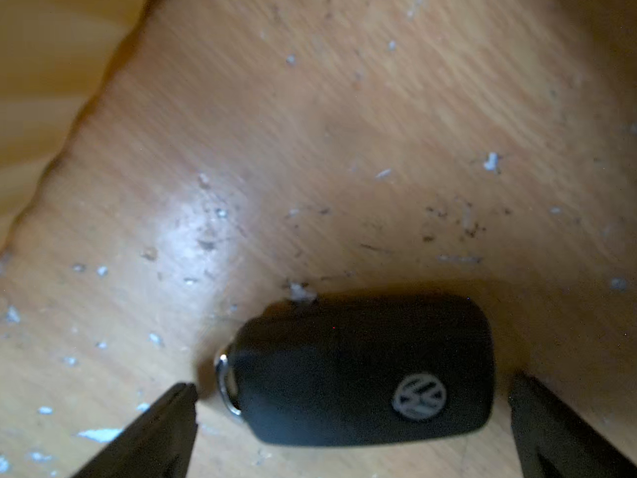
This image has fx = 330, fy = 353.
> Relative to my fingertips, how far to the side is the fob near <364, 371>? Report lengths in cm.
0.4 cm to the right
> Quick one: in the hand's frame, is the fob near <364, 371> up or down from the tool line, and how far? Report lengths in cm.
2.2 cm up
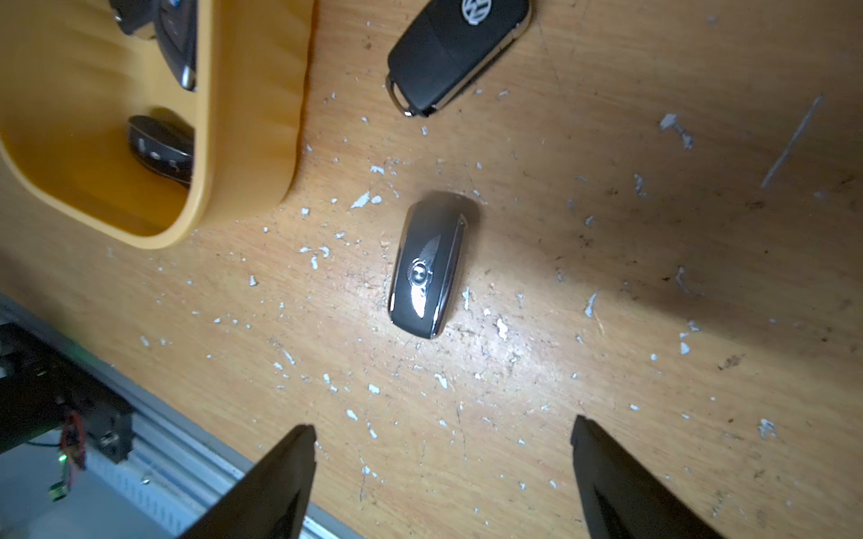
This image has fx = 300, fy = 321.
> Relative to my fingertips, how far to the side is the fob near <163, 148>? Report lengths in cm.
17.2 cm to the left
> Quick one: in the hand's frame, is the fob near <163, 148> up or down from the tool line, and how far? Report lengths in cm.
6.6 cm up
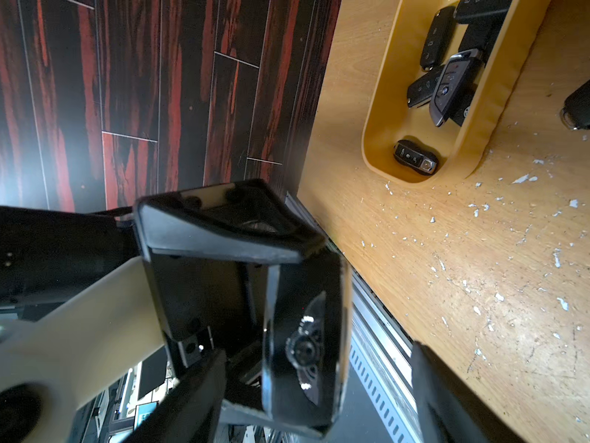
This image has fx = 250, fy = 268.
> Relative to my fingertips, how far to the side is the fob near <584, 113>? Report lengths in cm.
21.9 cm to the right
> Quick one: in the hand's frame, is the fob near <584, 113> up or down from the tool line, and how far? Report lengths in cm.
7.0 cm up
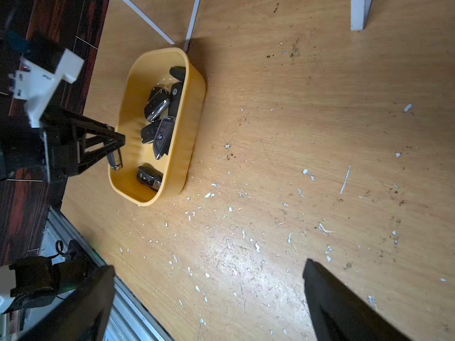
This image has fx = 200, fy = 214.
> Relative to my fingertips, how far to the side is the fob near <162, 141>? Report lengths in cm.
7.9 cm to the left
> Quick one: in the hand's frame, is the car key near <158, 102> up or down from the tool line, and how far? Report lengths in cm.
0.8 cm up
